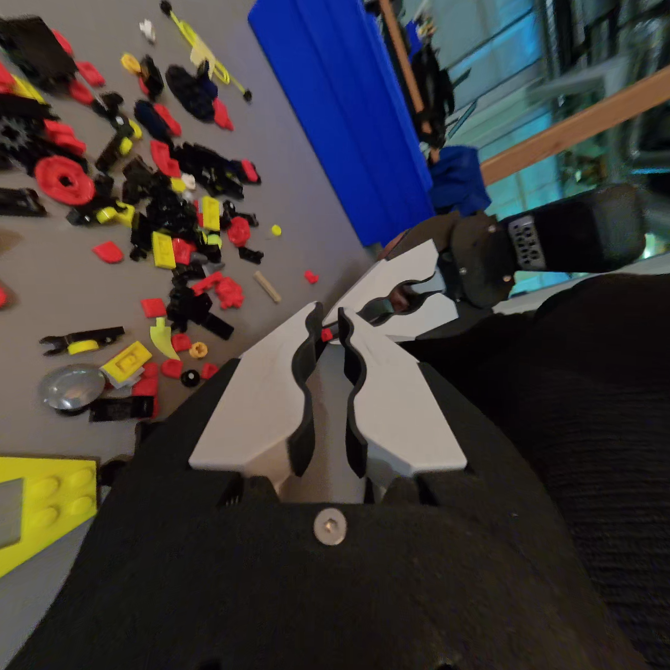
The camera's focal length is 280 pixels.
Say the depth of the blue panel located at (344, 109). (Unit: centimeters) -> 30.2 centimeters.
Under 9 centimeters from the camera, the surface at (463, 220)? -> No.
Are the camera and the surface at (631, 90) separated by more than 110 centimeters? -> Yes.
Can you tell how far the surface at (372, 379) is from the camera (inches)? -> 3.5 inches.
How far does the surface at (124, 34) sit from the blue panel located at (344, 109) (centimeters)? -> 21.1 centimeters.
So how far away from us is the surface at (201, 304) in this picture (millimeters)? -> 143 millimeters.
